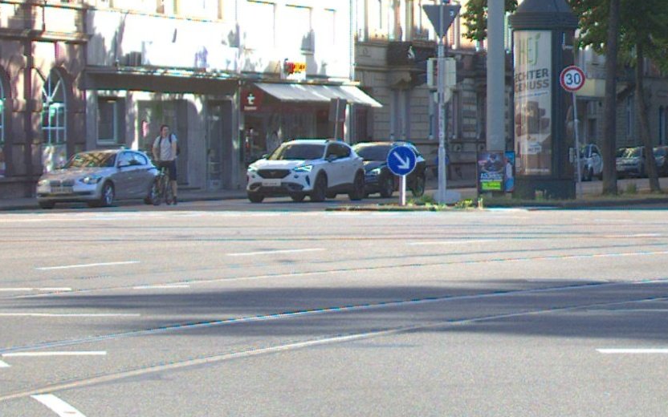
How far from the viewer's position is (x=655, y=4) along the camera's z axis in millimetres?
73813

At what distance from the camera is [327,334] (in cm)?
1792

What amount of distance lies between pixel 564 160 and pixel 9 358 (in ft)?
161

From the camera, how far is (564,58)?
213ft

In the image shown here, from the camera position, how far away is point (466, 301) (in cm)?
2128

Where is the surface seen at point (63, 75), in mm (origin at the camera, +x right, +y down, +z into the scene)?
(-7268, -3550, 74347)

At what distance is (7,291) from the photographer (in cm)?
2285

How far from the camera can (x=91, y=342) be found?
1753 cm

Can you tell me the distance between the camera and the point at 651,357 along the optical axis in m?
16.6

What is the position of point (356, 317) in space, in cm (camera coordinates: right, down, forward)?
(16, 77, 1956)

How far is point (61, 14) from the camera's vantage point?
74156 mm

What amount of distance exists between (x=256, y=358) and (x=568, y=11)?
4900cm

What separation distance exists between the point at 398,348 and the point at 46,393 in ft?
10.9

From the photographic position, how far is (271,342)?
1739 centimetres

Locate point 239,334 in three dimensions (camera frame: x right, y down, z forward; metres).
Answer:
(-0.62, 0.82, 18.19)
